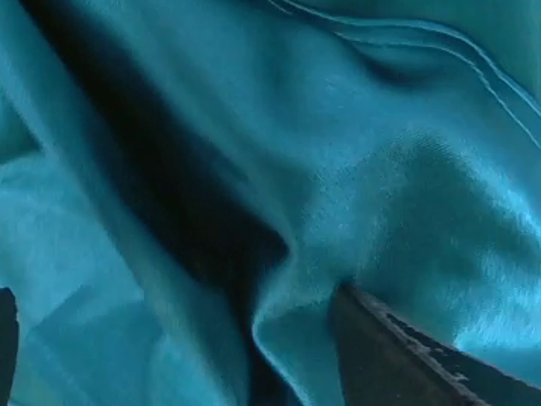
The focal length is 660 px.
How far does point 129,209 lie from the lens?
0.15 metres

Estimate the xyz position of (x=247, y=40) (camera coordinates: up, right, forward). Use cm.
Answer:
(3.5, -0.5, 14.1)

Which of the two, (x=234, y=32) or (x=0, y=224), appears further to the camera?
(x=0, y=224)

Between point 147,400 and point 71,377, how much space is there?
0.03 metres

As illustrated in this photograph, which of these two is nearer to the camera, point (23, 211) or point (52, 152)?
point (52, 152)

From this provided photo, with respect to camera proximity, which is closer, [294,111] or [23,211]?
[294,111]

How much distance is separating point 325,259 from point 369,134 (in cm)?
2.8

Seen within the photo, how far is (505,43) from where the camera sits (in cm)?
16.0

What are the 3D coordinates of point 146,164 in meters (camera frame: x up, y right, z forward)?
(0.009, -0.029, 0.152)

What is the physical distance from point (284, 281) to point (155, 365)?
0.208ft

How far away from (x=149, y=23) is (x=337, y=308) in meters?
0.07

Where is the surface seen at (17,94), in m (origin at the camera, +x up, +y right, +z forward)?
(0.023, -0.054, 0.136)

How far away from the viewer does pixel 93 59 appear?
0.14 m

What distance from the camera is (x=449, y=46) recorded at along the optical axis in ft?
0.52

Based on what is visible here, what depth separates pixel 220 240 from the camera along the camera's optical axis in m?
0.16

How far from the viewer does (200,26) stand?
0.450 feet

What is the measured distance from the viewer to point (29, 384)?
0.646 ft

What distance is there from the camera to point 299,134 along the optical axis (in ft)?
0.46

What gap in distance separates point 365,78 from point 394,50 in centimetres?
1.6

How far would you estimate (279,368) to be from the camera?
15.2 cm

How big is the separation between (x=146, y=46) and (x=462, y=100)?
0.229 feet
